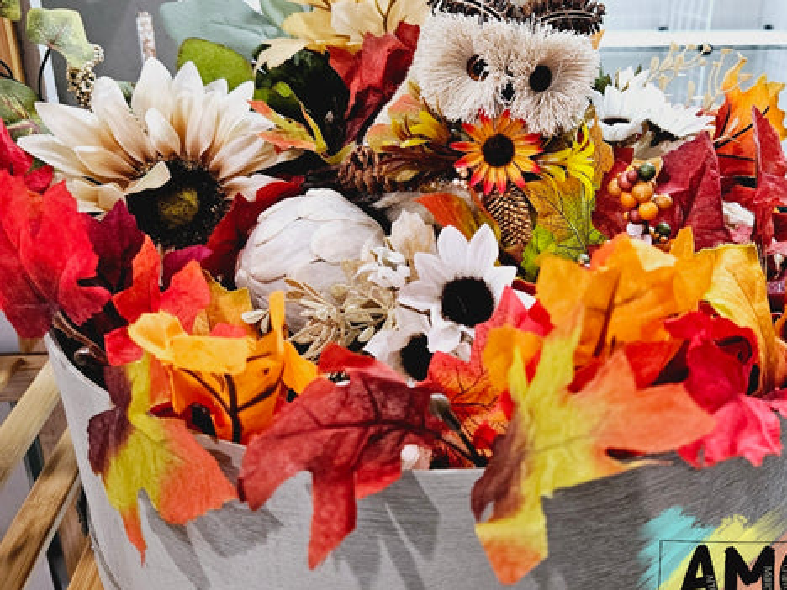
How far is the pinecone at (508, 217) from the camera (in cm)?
40.2
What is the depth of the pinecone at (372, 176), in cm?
42.8
